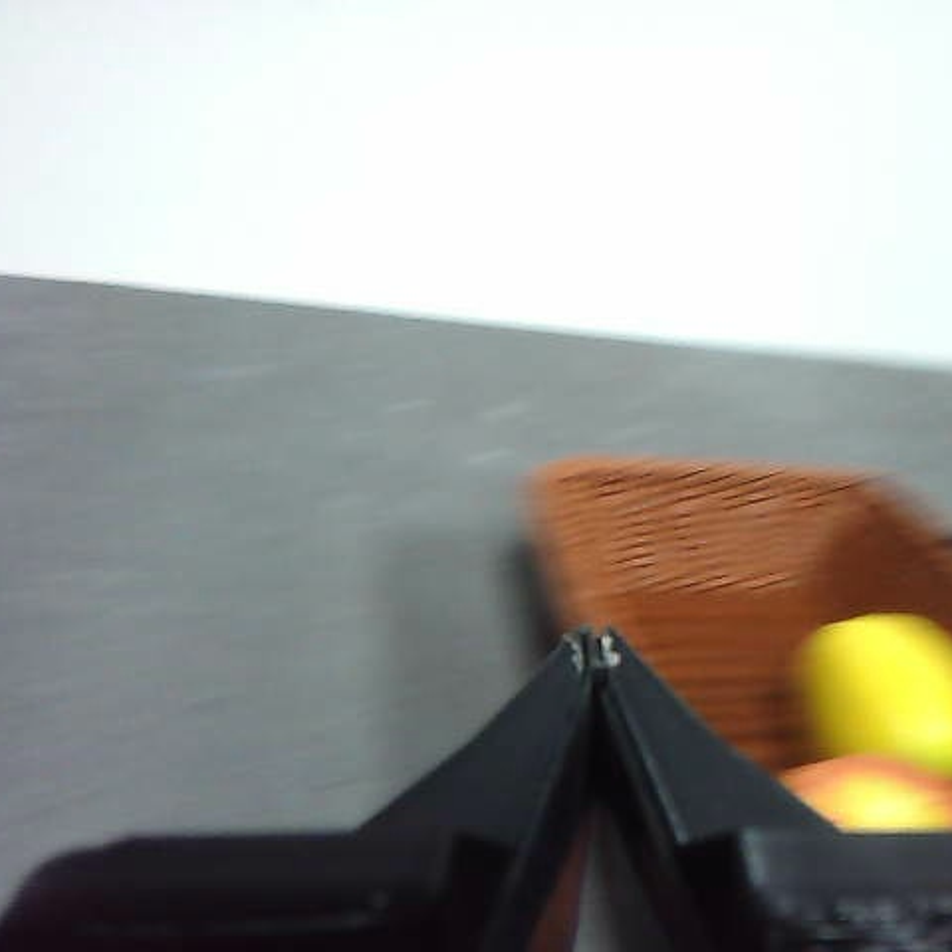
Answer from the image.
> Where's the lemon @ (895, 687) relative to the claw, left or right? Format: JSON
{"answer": "right"}
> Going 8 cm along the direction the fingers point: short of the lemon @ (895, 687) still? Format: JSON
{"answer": true}
